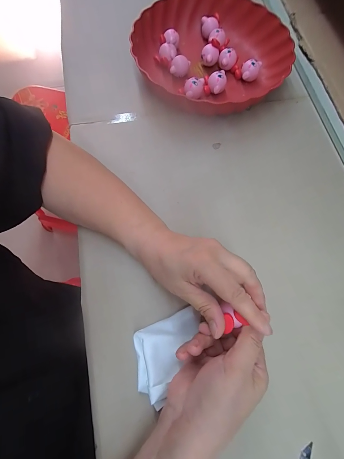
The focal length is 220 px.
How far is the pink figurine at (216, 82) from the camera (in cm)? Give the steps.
Endpoints: (215, 71), (215, 94)
Real size ≈ 3.7 cm
Size in pixels = 94 - 71 = 23 px
Distance = focal length · real size / size in pixels = 220 · 3.7 / 23 = 35.4 cm
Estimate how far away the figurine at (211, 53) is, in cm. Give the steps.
Endpoints: (210, 42), (210, 66)
Real size ≈ 4.0 cm
Size in pixels = 66 - 42 = 24 px
Distance = focal length · real size / size in pixels = 220 · 4.0 / 24 = 36.7 cm
